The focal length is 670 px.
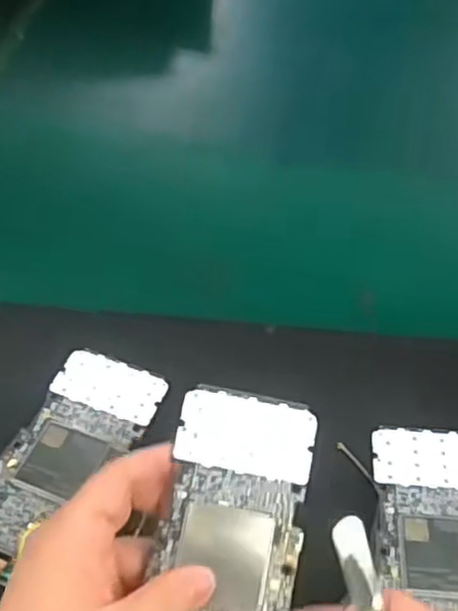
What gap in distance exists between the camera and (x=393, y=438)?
40.3cm

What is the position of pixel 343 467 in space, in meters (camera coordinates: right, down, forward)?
(0.068, 0.095, 0.399)

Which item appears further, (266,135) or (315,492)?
(266,135)

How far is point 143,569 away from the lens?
12.33 inches

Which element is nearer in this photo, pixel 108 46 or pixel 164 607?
pixel 164 607

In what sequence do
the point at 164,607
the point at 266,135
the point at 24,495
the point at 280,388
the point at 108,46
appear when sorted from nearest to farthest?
1. the point at 164,607
2. the point at 24,495
3. the point at 280,388
4. the point at 108,46
5. the point at 266,135

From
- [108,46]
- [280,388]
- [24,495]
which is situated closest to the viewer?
[24,495]

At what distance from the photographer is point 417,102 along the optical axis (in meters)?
0.705

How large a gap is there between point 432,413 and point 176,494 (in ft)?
0.575

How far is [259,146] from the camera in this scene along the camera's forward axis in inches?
28.74

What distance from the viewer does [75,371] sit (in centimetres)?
42.5

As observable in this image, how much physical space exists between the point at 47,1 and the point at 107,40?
0.067m

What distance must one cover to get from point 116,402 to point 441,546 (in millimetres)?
201

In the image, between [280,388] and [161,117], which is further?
[161,117]

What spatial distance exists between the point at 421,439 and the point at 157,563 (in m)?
0.177

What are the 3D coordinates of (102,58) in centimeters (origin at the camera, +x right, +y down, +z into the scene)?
(-12.7, -24.8, 66.3)

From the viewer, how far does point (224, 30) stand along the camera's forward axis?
72.0 centimetres

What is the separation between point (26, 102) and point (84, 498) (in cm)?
44.1

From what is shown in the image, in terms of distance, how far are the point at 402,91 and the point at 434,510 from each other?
1.615 ft

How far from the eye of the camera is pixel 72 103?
65.0 centimetres

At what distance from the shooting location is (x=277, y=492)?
12.62 inches

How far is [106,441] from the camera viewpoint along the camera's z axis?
1.285 feet

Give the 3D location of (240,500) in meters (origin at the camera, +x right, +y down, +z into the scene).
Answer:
(0.006, 0.091, 0.320)
